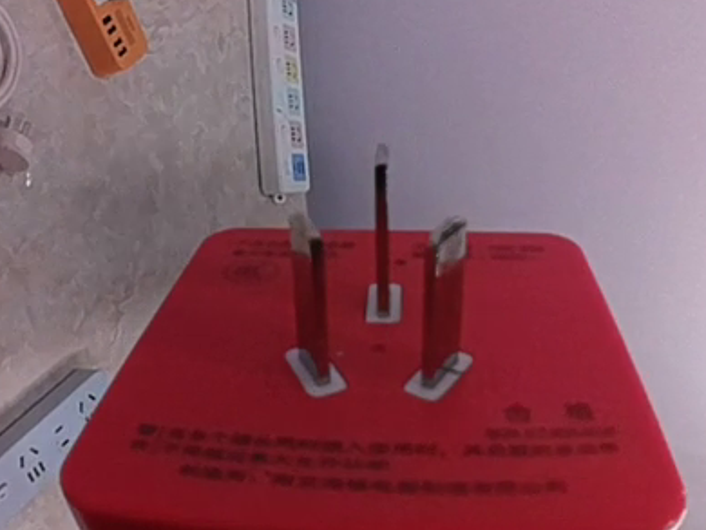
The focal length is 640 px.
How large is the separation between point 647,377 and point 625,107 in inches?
14.53

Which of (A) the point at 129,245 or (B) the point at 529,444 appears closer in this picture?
(B) the point at 529,444

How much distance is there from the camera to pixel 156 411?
0.203ft

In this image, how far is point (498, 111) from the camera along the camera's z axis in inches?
33.07

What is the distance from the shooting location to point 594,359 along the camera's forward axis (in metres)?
0.07

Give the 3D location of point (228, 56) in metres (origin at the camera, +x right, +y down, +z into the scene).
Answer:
(-0.144, -0.240, 0.706)

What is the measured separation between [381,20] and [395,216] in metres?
0.29

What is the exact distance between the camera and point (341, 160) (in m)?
0.94

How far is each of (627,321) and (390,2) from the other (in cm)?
56.1

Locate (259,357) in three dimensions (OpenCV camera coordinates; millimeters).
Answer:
(-10, 10, 70)

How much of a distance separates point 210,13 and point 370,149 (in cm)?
32.9

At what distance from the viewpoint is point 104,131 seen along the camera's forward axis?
52.1 cm

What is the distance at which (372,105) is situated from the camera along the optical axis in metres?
0.91

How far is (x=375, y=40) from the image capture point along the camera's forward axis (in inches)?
35.01

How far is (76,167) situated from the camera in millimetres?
490

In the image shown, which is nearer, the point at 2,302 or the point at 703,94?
the point at 2,302

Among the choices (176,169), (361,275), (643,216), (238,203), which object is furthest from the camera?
(643,216)

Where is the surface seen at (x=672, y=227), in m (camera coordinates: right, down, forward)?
(0.422, -0.047, 0.773)

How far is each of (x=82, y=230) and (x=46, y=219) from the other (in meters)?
0.04

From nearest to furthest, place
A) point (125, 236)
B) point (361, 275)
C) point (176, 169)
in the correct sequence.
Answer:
1. point (361, 275)
2. point (125, 236)
3. point (176, 169)

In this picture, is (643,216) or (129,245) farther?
(643,216)

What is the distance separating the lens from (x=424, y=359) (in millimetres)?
67

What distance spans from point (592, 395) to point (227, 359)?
3.9 centimetres
